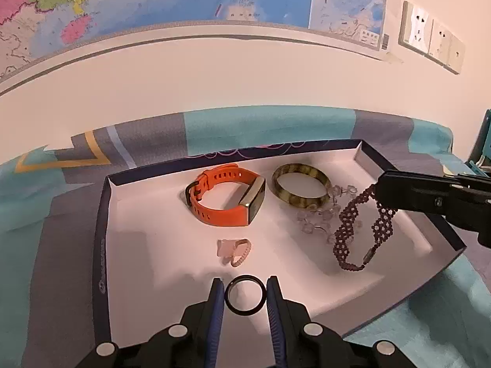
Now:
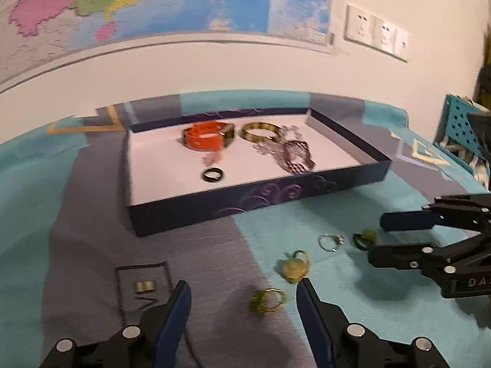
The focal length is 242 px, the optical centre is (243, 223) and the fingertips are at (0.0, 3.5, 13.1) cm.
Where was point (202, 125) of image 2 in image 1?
[216, 170]
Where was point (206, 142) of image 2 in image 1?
[223, 216]
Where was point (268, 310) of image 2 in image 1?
out of view
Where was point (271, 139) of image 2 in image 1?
[317, 203]
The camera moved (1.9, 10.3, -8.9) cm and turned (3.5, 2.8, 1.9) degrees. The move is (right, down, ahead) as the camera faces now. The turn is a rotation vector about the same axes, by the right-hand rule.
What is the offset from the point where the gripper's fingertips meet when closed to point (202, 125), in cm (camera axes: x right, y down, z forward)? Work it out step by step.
In image 1: (216, 170)
Lens distortion: too large to triangulate
Depth ≈ 31.2 cm
Right of the camera ≈ -5.6 cm
Down from the camera ≈ -13.6 cm
From the fingertips = (right, down, depth) − fingertips = (-5.6, -13.6, 31.2) − (0.0, 3.5, 13.1) = (-5.6, -17.1, 18.1) cm
Between the fingers? no
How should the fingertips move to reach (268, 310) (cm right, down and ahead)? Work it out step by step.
In image 1: out of view, so can't triangulate
Depth ≈ 14.4 cm
Right of the camera ≈ 1.5 cm
Down from the camera ≈ 5.5 cm
From the fingertips = (right, down, depth) − fingertips = (1.5, 5.5, 14.4) − (0.0, 3.5, 13.1) = (1.5, 2.0, 1.3) cm
Between the fingers? no
